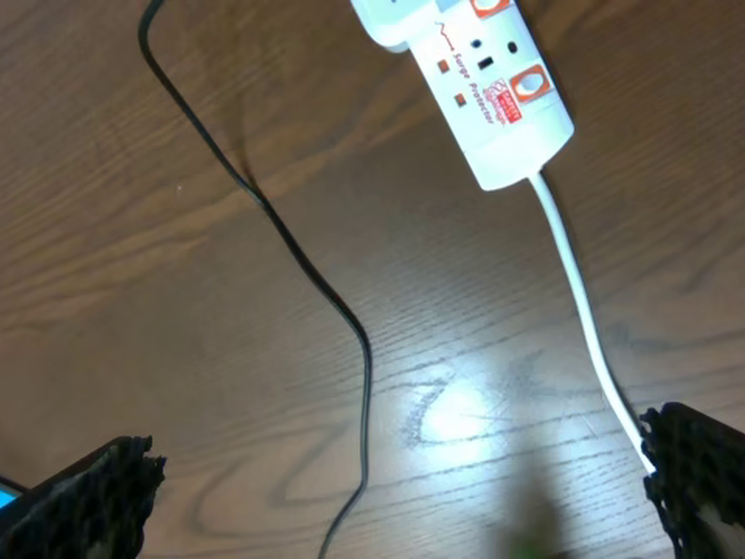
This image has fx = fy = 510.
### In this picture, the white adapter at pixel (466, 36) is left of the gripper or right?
Easy: right.

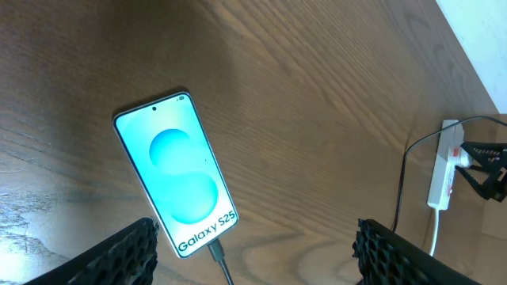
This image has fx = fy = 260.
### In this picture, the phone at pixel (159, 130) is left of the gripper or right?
Easy: left.

